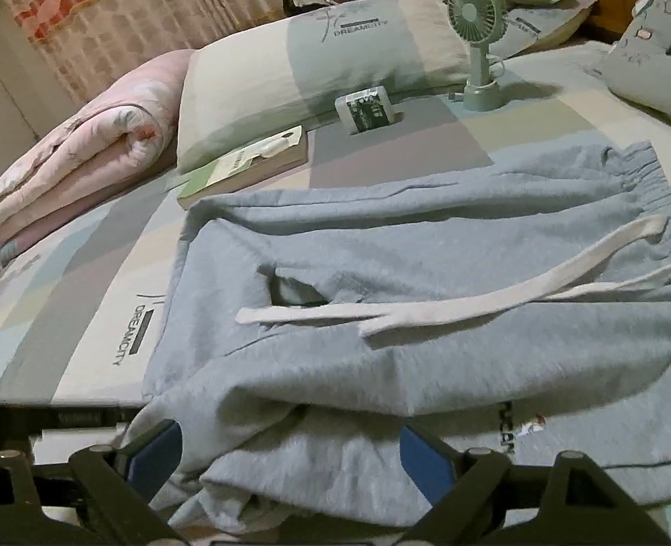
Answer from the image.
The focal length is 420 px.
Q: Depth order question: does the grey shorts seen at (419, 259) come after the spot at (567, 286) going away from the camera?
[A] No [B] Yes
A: B
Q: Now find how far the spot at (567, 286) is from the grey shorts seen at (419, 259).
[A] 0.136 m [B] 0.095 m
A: A
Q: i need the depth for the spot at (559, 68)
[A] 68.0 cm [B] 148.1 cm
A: A
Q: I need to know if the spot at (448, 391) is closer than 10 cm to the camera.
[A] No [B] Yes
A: A
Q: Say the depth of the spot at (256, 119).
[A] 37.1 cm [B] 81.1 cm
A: B
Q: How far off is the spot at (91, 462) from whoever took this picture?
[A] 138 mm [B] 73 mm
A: B
